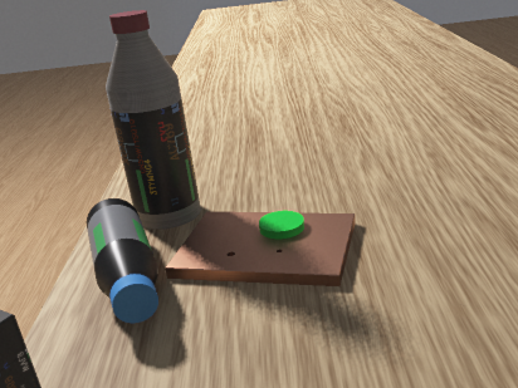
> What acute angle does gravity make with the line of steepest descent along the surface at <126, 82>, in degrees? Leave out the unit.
26
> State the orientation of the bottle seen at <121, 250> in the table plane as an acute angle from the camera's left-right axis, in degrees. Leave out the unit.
71
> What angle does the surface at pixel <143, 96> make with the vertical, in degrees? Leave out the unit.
1
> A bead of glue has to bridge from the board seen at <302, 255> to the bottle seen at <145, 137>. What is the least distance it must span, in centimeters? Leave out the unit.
1.4
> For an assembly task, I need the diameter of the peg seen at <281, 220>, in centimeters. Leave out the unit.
3.7
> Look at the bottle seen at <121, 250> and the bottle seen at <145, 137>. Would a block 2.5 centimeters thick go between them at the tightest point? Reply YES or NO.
NO
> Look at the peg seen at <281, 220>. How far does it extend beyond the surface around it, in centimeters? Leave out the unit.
0.7
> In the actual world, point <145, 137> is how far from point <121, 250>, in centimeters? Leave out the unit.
12.0
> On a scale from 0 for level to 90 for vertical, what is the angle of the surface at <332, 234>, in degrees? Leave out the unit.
0
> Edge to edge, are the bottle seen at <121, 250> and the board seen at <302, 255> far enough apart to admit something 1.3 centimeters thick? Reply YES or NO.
NO
